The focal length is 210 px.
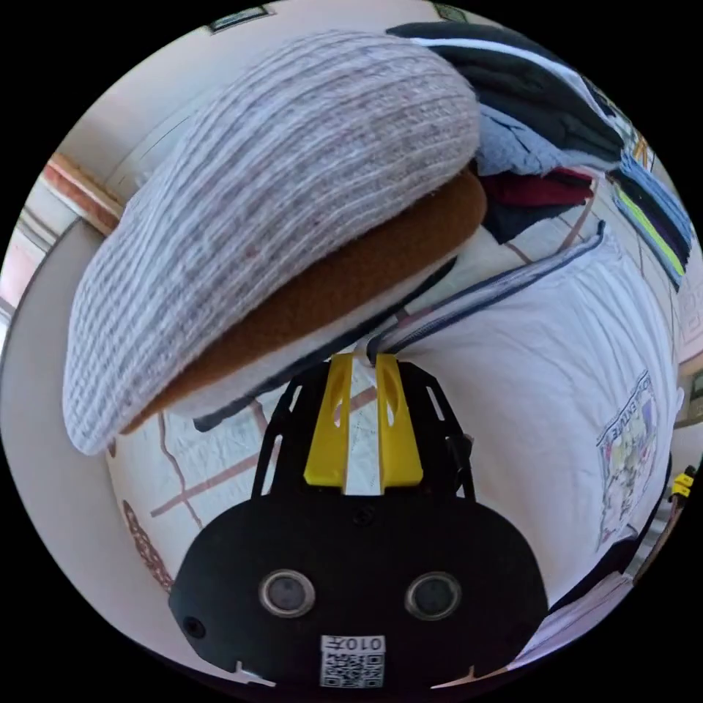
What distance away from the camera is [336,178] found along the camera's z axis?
10.8 centimetres

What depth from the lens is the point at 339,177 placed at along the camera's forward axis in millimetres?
109

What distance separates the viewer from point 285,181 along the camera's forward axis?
99mm

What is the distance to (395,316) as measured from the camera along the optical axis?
11.29 inches
